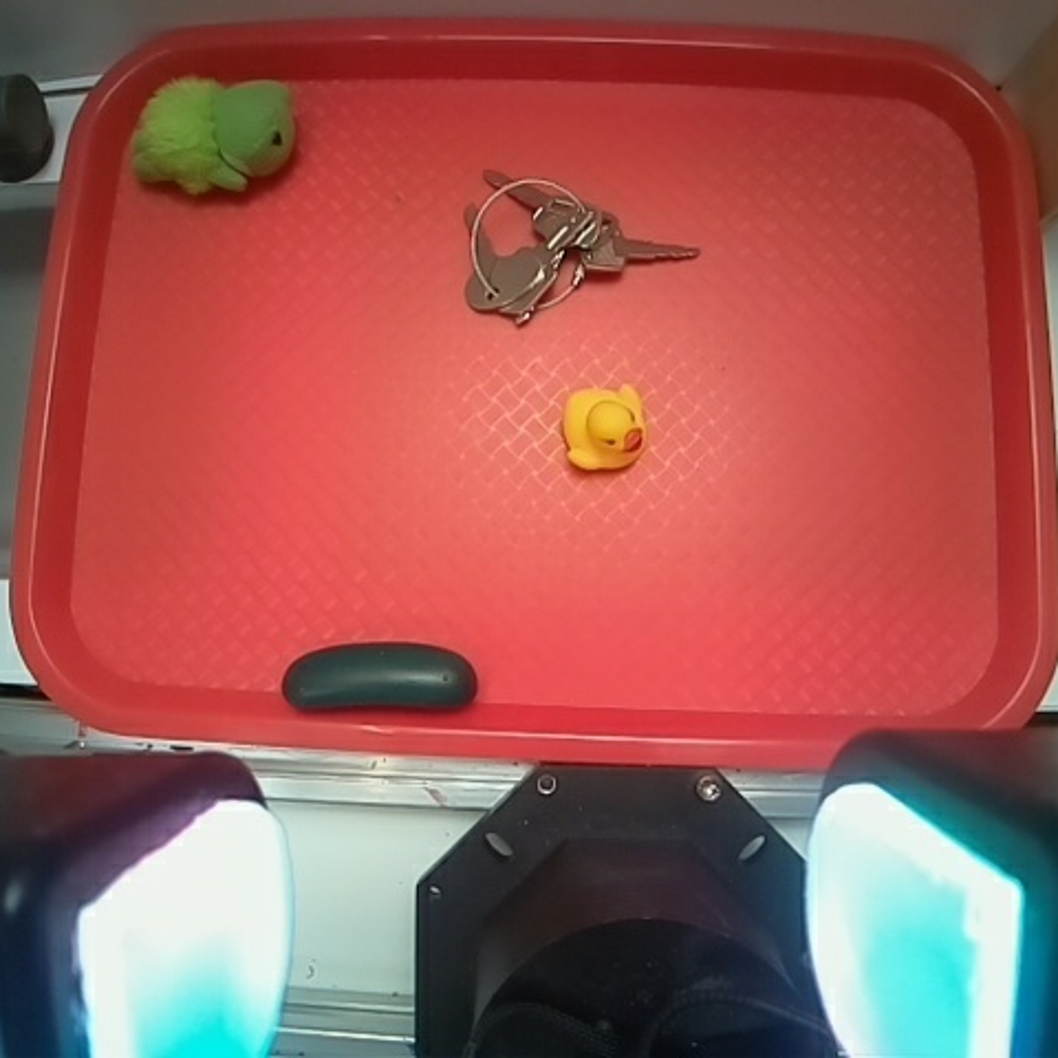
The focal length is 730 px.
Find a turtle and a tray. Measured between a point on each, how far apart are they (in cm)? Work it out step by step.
Turtle: pixel (212, 133), depth ≈ 29.5 cm
Tray: pixel (995, 441), depth ≈ 29.3 cm
Difference across the image ≈ 35.2 cm
Depth difference = 29.5 − 29.3 = 0.2 cm
Straight-line distance = √(difference across the image² + depth difference²) = √(35.2² + 0.2²) = 35.2 cm
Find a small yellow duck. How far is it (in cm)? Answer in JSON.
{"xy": [602, 426], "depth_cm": 28.0}
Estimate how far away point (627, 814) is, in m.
0.275
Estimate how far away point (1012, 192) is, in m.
0.292
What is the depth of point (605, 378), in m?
0.299
